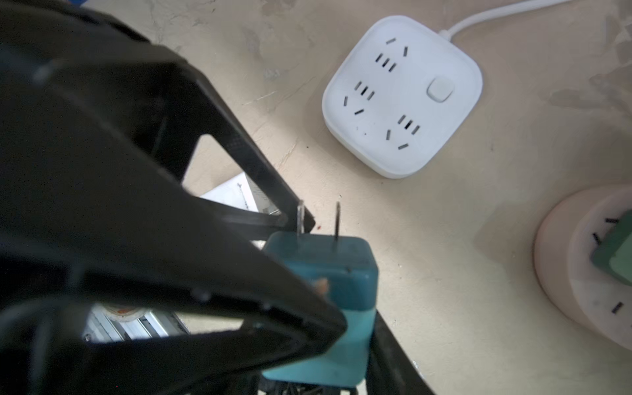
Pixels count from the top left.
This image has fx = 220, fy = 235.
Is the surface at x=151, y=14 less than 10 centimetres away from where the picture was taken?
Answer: No.
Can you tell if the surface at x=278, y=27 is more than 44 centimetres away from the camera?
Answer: No.
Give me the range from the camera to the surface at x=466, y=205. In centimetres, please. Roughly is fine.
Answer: 18 centimetres.
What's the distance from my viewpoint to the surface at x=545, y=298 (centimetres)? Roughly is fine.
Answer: 17 centimetres.
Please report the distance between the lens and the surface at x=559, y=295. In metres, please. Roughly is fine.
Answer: 0.15 metres.
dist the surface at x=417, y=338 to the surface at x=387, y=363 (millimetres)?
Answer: 152 millimetres.
